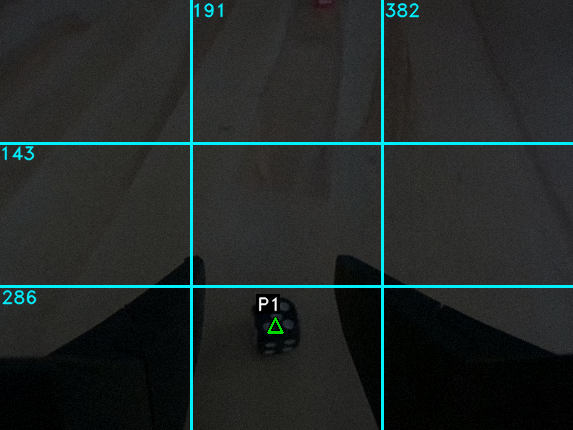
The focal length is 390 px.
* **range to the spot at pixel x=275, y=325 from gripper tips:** 2 cm
